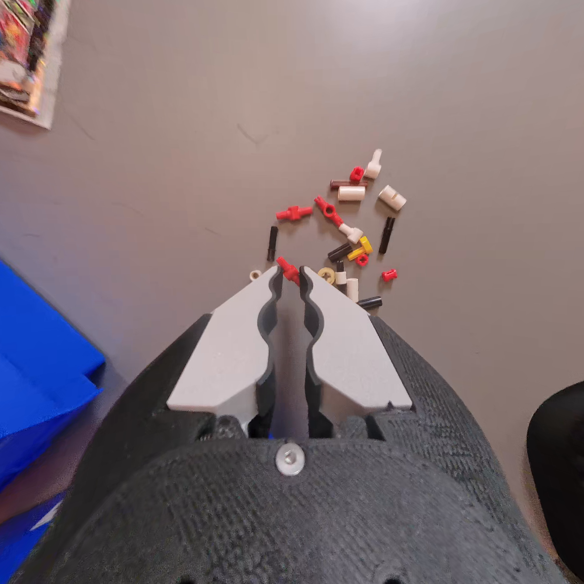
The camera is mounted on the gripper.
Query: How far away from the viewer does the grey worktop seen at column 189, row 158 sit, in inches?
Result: 6.4 inches.
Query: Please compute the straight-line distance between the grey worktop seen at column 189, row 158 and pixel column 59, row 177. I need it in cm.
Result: 9.2 centimetres.
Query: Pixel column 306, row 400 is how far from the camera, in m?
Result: 0.190 metres.
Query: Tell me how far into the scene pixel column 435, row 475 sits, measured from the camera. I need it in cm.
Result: 4.8 centimetres.
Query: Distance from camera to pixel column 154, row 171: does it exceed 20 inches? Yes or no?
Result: No.
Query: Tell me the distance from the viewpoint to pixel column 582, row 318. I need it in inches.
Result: 6.7 inches.
